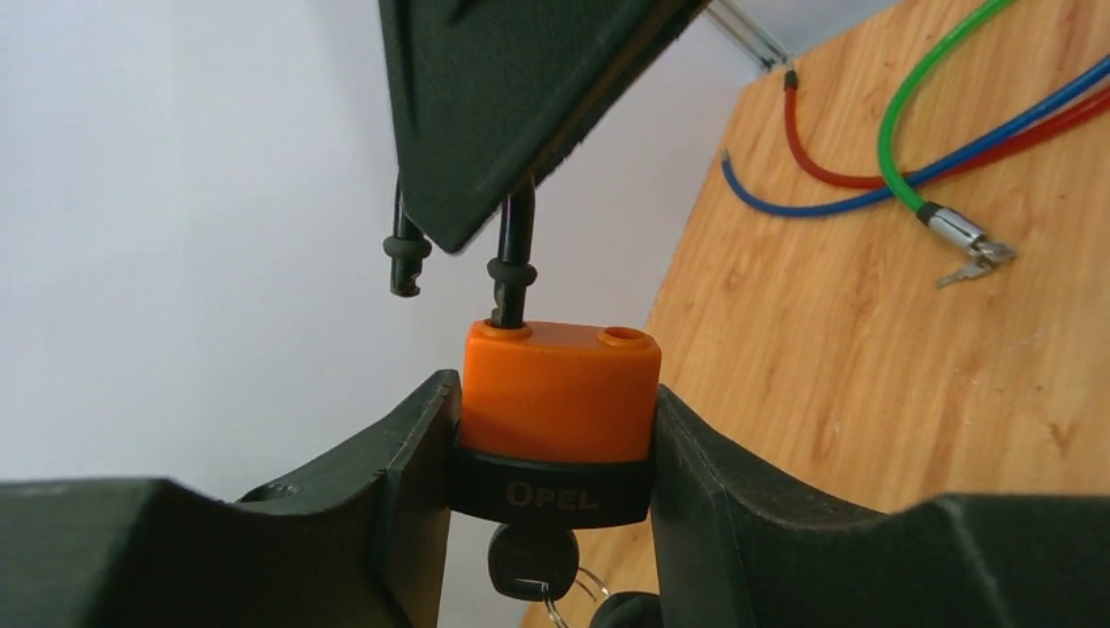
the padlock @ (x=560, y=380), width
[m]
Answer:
approx. 0.04 meters
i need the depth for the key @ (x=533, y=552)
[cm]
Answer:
approx. 13 centimeters
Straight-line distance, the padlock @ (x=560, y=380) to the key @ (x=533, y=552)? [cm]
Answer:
approx. 4 centimeters
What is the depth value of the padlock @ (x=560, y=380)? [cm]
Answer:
approx. 11 centimeters
